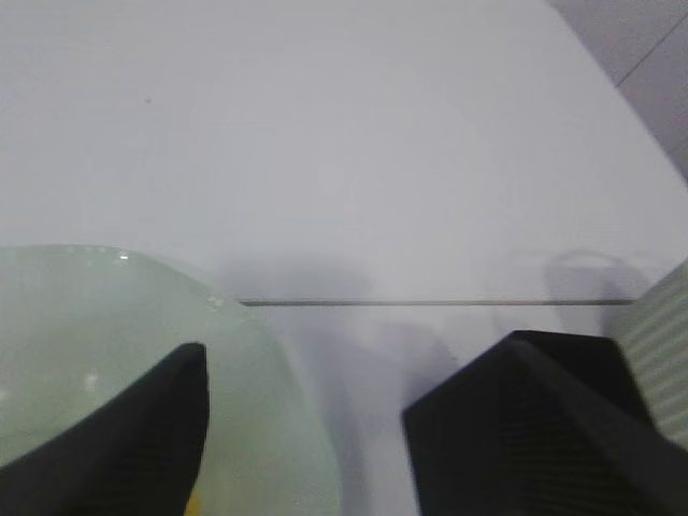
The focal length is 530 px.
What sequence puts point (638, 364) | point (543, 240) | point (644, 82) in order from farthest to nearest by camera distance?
point (644, 82) > point (543, 240) > point (638, 364)

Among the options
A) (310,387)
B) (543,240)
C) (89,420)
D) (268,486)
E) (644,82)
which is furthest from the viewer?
(644,82)

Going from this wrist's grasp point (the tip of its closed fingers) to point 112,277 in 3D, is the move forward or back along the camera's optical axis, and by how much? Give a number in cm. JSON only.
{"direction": "forward", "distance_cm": 11.5}

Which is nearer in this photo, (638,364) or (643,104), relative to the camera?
(638,364)

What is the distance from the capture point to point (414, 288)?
379 mm

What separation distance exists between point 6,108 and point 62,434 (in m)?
0.314

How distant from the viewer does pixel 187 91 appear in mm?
402

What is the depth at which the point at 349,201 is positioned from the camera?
0.405m

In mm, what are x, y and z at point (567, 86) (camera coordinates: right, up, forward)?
(305, 212, 732)

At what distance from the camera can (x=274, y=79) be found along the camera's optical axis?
1.502 ft

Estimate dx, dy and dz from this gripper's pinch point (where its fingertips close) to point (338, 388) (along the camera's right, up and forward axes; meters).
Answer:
(-0.006, -0.053, 0.184)

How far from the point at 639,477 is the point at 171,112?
37.4 cm

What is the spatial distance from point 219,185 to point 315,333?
0.400 ft

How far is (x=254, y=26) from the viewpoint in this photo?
493 mm

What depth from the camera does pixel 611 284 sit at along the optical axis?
0.488 meters

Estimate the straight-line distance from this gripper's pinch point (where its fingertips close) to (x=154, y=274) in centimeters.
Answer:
15.0

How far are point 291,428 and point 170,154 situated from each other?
211 millimetres

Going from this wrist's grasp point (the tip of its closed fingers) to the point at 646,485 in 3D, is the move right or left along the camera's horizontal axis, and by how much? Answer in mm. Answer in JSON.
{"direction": "right", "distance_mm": 36}

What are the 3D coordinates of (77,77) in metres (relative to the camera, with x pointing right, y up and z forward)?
(-0.182, 0.111, 0.364)

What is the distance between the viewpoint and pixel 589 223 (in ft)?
1.763

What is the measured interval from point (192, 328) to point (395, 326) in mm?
149

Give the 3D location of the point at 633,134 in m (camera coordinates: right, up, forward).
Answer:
(0.395, 0.145, 0.730)

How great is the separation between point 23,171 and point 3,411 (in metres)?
0.143

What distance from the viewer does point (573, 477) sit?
0.087m

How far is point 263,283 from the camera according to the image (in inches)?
12.86

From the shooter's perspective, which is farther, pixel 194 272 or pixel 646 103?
pixel 646 103
